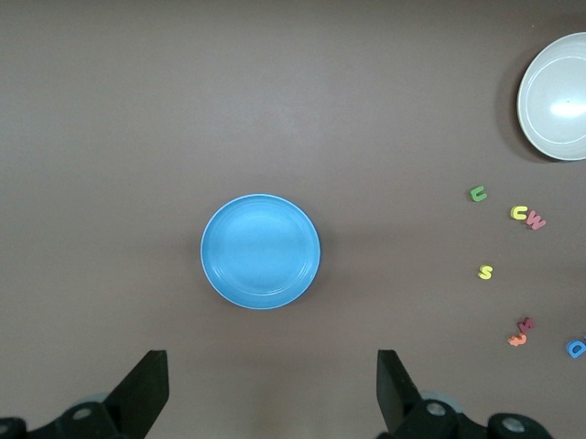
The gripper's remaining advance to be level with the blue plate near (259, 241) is 0.443 m.
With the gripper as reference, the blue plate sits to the left.
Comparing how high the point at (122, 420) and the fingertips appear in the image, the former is lower.
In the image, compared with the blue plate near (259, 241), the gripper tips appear lower.
